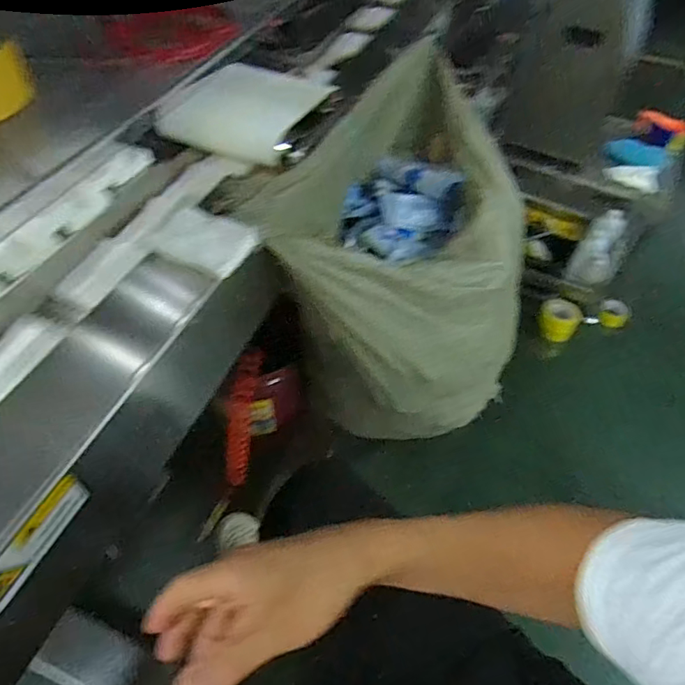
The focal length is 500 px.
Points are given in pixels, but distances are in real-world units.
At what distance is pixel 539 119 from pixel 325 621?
64.88 inches

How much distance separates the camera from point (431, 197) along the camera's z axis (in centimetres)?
97.3

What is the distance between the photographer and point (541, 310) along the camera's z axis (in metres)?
1.821

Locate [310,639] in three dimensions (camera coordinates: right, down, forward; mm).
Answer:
(-20, 188, 320)

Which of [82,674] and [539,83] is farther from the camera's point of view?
[539,83]

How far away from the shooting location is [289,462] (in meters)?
1.341

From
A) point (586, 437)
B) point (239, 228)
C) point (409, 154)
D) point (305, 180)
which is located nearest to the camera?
point (239, 228)

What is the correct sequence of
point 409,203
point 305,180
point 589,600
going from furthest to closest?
point 409,203, point 305,180, point 589,600

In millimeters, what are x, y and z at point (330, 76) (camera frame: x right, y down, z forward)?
(-22, -507, 961)

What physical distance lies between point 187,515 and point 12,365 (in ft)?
2.537

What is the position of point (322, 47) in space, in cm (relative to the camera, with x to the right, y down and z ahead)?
(-4.4, -65.6, 111.9)

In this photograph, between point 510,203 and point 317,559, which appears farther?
point 510,203

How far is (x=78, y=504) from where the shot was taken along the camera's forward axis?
447 mm

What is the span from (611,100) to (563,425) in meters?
1.179

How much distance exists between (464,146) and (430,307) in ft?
1.353

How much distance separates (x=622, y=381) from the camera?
1.863 meters

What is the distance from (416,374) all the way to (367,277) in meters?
0.256

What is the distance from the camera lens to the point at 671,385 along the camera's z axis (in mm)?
1776

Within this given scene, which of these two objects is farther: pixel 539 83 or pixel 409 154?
pixel 539 83

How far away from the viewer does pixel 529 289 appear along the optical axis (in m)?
1.879

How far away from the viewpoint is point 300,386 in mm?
1303

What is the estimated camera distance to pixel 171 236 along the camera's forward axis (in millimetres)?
588

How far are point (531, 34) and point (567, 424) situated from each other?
1.382 metres
